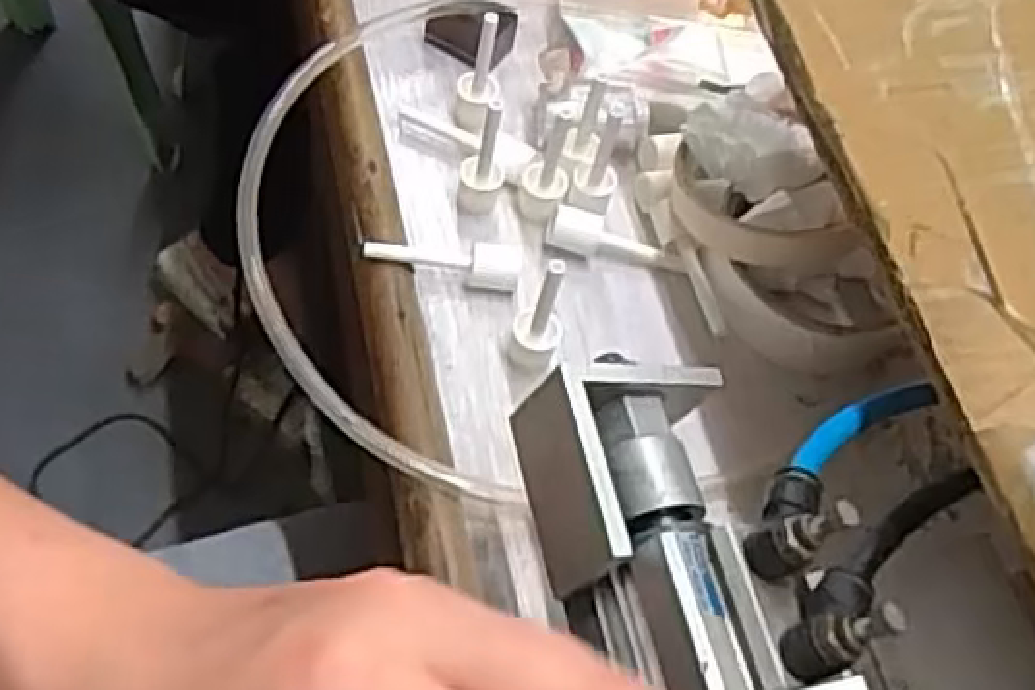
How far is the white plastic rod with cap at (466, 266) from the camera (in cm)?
46.3
